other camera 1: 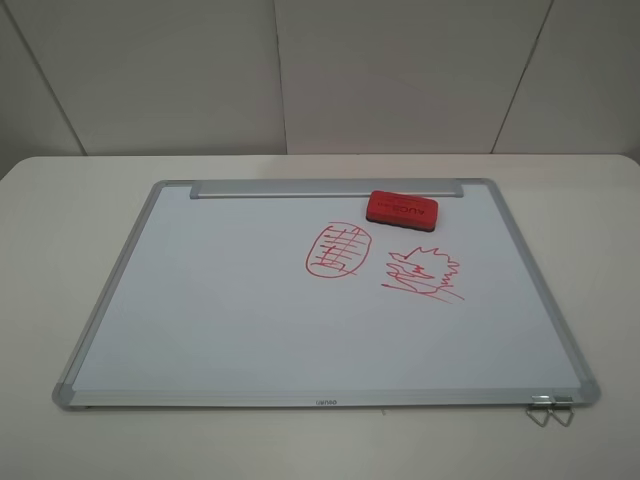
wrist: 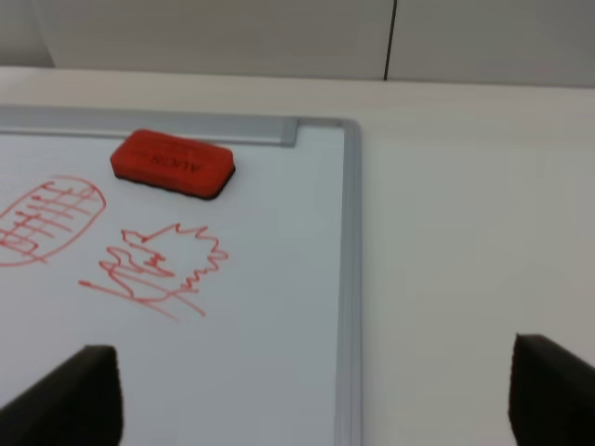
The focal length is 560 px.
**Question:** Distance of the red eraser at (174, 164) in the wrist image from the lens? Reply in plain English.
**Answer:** 20.0 inches from the camera.

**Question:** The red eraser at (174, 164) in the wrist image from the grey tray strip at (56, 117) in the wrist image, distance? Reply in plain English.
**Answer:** 6.8 inches

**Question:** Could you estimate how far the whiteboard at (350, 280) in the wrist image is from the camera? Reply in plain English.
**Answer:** About 17.4 inches.

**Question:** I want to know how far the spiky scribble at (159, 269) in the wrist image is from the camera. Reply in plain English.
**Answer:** 17.8 inches from the camera.

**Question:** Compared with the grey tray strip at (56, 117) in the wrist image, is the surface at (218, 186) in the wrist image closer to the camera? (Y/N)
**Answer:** Y

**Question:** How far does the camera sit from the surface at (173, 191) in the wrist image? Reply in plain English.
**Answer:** Roughly 20.1 inches.

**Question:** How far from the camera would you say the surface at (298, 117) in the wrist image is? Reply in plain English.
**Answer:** I'd estimate 23.1 inches.

